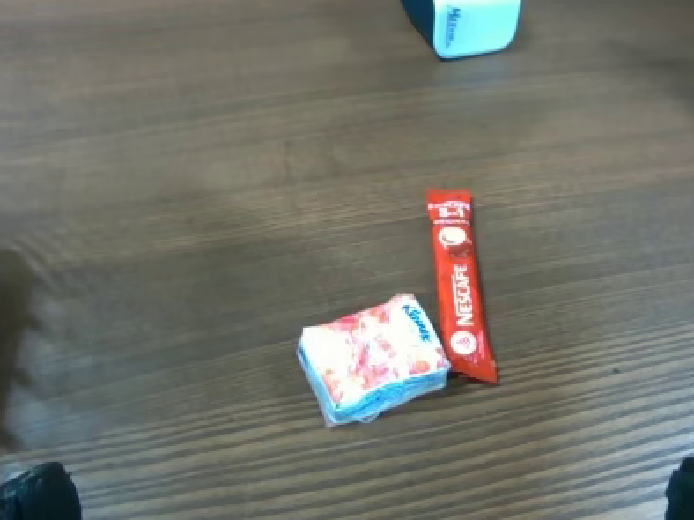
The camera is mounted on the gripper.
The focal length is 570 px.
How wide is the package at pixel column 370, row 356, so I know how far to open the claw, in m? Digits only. 0.071
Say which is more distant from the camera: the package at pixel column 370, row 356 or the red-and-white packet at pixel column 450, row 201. red-and-white packet
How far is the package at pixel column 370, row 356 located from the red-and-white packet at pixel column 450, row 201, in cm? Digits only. 15.2
